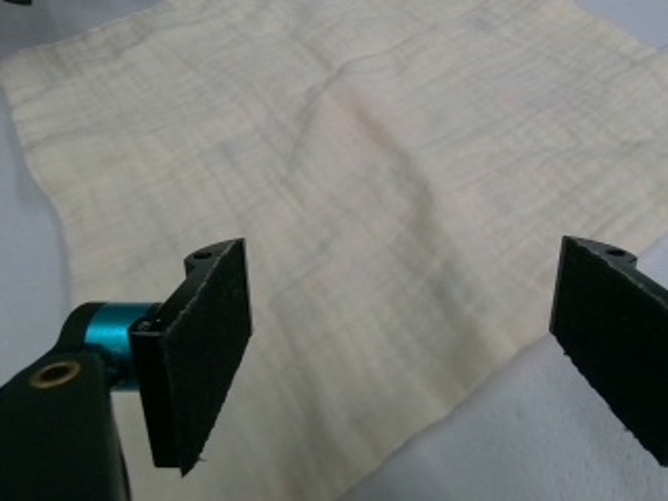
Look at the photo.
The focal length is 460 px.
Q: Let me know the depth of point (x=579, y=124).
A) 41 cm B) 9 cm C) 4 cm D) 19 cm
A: D
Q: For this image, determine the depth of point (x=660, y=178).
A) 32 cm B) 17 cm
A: B
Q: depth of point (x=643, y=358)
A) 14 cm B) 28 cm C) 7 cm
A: C
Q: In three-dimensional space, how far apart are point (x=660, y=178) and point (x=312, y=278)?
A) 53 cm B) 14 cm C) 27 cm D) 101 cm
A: B
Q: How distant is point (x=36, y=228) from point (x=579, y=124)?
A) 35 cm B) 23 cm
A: B
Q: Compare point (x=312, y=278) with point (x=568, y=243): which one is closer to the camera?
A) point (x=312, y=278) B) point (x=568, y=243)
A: B
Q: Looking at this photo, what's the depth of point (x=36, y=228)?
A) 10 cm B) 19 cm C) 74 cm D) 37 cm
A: B
